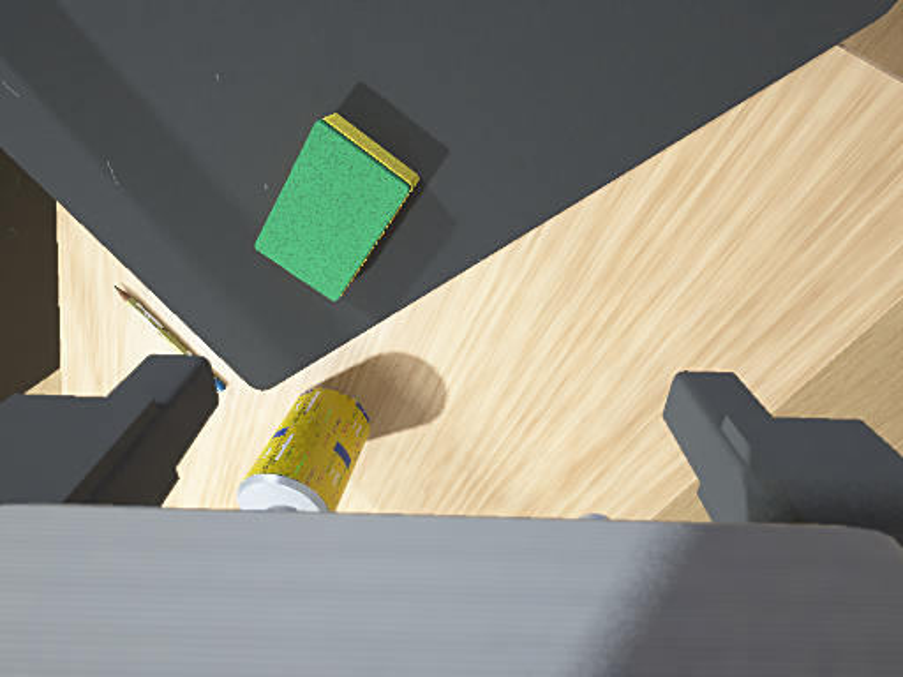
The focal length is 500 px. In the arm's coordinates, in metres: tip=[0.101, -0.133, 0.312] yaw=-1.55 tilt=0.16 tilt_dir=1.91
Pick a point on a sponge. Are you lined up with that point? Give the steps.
Sponge: at (334, 207)
Spot straight below the gripper: (511, 146)
Gap right in the image ~ -0.109 m
Gap up in the image ~ -0.039 m
Image right, in the arm's axes = (cos(yaw), sin(yaw)) = (cos(-1.55), sin(-1.55)) = (0.021, -1.000)
Image up, in the arm's axes = (-sin(yaw), cos(yaw)) = (1.000, 0.021)
Move = gap right * image right + gap up * image up = -0.109 * (0.021, -1.000) + (-0.039) * (1.000, 0.021) = (-0.041, 0.108) m
Target = tip + move = (0.101, -0.133) + (-0.041, 0.108) = (0.060, -0.025) m
Distance to move = sqrt((-0.041)**2 + 0.108**2) = 0.116 m
Lined up (within 0.02 m)? 0.116 >= 0.02, so no
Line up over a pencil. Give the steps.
Pencil: at (161, 330)
Spot straight below the gripper: (511, 146)
Gap right in the image ~ -0.287 m
Gap up in the image ~ -0.171 m
Image right, in the arm's axes = (cos(yaw), sin(yaw)) = (cos(-1.55), sin(-1.55)) = (0.021, -1.000)
Image up, in the arm's axes = (-sin(yaw), cos(yaw)) = (1.000, 0.021)
Move = gap right * image right + gap up * image up = -0.287 * (0.021, -1.000) + (-0.171) * (1.000, 0.021) = (-0.177, 0.283) m
Target = tip + move = (0.101, -0.133) + (-0.177, 0.283) = (-0.076, 0.150) m
Distance to move = sqrt((-0.177)**2 + 0.283**2) = 0.334 m
Lined up before moving (within 0.02 m)? 0.334 >= 0.02, so no
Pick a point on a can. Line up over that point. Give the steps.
Can: at (309, 455)
Spot straight below the gripper: (511, 146)
Gap right in the image ~ -0.127 m
Gap up in the image ~ -0.216 m
Image right, in the arm's axes = (cos(yaw), sin(yaw)) = (cos(-1.55), sin(-1.55)) = (0.021, -1.000)
Image up, in the arm's axes = (-sin(yaw), cos(yaw)) = (1.000, 0.021)
Move = gap right * image right + gap up * image up = -0.127 * (0.021, -1.000) + (-0.216) * (1.000, 0.021) = (-0.219, 0.122) m
Target = tip + move = (0.101, -0.133) + (-0.219, 0.122) = (-0.118, -0.011) m
Distance to move = sqrt((-0.219)**2 + 0.122**2) = 0.251 m
Lined up before moving (within 0.02 m)? 0.251 >= 0.02, so no
